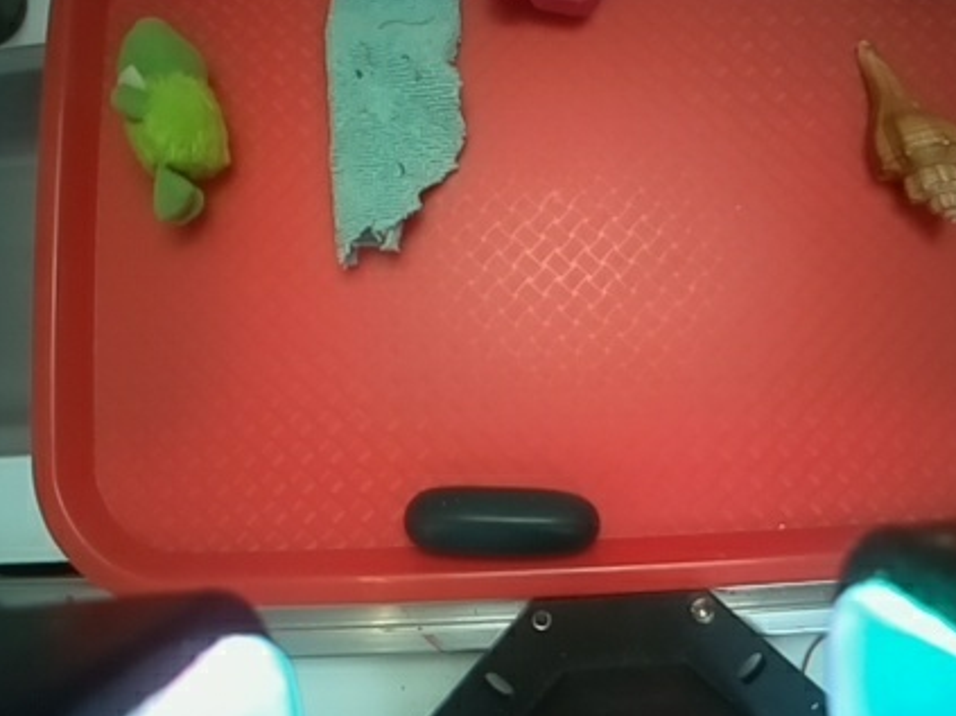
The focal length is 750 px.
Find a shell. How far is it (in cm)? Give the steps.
Pixel: (918, 136)
Edge pixels: (876, 166), (927, 112)
Span in the image = √((927 − 876)² + (166 − 112)²) = 74 px
True span ≈ 2.7 cm
Distance from the camera = focal length × true span / span in the image = 750 × 2.7 / 74 = 27.4 cm
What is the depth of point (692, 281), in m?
0.301
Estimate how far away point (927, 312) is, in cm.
30.1
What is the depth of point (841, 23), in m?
0.311
